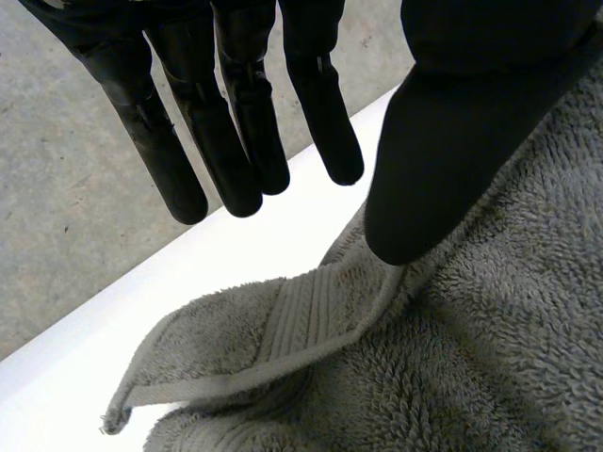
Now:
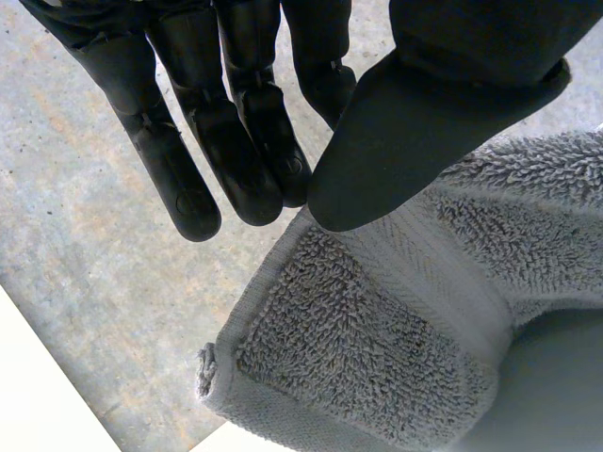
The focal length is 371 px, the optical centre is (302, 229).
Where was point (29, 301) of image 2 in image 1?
out of view
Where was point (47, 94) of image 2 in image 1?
out of view
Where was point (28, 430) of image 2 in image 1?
out of view
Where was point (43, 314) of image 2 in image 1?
out of view
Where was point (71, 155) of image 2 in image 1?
out of view
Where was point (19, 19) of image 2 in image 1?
out of view
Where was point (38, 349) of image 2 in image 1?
out of view
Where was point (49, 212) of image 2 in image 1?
out of view
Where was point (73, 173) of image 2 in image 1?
out of view
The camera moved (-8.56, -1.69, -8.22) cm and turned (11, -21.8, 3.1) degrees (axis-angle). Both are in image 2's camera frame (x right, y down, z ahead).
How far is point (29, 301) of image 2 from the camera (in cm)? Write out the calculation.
Same point in image 1: out of view, so can't triangulate
Depth ≈ 61.0 cm
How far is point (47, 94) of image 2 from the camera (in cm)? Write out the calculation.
Same point in image 1: out of view, so can't triangulate
Depth ≈ 64.1 cm
